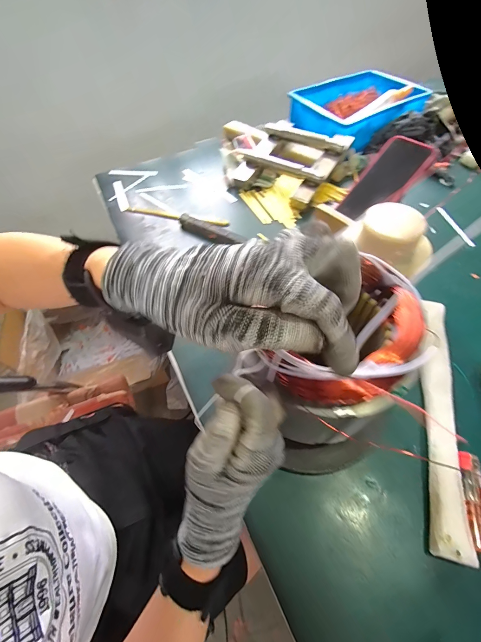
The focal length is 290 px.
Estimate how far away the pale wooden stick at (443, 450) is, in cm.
33.8
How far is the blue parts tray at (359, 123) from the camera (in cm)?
69.8
